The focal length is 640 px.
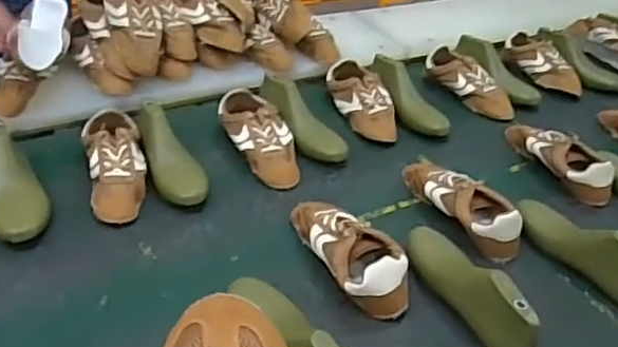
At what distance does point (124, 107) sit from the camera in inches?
46.99

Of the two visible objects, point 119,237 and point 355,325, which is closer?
point 355,325

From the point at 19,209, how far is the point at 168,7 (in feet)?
1.745

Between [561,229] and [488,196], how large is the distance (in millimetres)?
118

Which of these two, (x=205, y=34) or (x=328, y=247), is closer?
(x=328, y=247)

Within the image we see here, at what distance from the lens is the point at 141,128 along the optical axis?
110.4cm

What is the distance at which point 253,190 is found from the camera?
3.488 feet

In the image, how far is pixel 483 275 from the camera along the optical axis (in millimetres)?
807

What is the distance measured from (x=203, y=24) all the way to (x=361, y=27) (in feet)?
1.478

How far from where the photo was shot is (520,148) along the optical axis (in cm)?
121.2

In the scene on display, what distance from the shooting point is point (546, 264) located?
0.957m

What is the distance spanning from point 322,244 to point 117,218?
31.3 cm

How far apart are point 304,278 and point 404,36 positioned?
31.28 inches

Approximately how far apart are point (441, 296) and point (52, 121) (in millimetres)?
744

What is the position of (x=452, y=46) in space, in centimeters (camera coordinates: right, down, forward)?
(33.5, -29.6, 146.9)

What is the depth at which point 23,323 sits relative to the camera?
80.4cm

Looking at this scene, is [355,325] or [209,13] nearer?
[355,325]

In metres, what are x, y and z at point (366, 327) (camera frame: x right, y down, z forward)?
(0.075, 0.202, 0.845)

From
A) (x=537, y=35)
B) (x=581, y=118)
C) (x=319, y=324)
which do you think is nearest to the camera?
(x=319, y=324)

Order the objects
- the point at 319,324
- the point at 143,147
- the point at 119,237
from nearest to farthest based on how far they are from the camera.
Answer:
1. the point at 319,324
2. the point at 119,237
3. the point at 143,147

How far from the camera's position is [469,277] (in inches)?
32.04

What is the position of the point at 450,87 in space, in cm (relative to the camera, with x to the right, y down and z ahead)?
(30.6, -18.8, 136.8)

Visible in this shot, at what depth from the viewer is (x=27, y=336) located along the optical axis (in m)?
0.790
